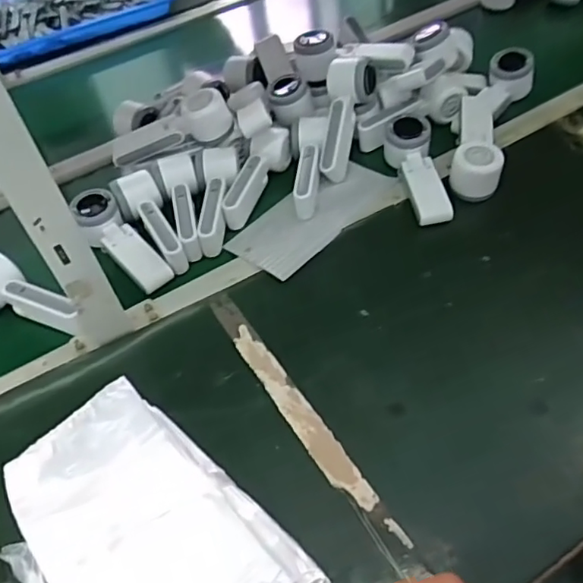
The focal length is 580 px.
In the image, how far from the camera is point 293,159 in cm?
79.1

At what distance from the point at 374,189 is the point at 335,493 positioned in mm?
399

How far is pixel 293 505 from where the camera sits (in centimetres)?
49.3

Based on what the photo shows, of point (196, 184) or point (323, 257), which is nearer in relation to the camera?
point (323, 257)

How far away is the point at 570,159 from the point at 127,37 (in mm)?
806

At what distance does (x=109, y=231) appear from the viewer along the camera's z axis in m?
0.712

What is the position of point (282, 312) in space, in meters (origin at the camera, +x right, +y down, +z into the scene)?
(-0.009, 0.023, 0.625)

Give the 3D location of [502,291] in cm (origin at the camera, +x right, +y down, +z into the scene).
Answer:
(22.7, 0.0, 62.0)

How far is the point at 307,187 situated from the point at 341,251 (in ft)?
0.320

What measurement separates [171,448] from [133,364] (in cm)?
13.1

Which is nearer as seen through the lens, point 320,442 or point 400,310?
point 320,442

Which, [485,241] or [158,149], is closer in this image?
[485,241]

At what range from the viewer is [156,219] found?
2.287 feet

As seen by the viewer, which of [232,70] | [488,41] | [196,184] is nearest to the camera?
[196,184]

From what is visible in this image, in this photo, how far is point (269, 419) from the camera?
21.67 inches

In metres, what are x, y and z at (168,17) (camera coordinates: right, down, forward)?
(-0.244, -0.542, 1.138)

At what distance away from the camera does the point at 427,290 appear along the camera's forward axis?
25.45 inches

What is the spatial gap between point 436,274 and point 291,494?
0.299 m

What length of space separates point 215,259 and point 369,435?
0.293 metres

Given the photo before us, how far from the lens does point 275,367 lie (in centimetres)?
58.3

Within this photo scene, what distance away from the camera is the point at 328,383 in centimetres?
57.0

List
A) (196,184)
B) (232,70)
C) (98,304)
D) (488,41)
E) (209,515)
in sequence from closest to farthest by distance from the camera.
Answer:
(209,515)
(98,304)
(196,184)
(232,70)
(488,41)

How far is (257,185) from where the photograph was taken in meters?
0.754
